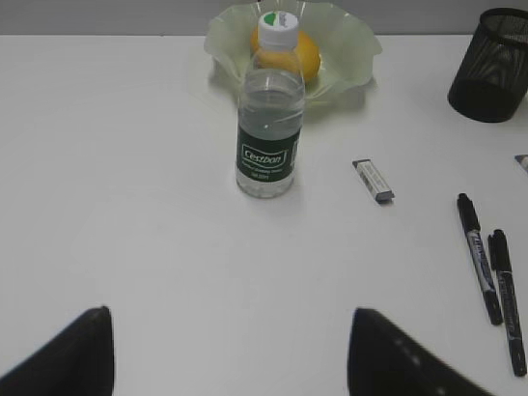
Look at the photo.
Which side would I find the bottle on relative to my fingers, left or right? Right.
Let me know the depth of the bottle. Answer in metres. 0.398 m.
